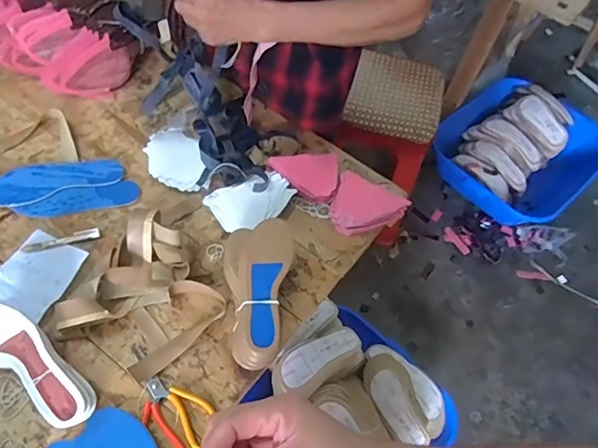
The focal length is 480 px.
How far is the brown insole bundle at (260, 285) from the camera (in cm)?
75.9
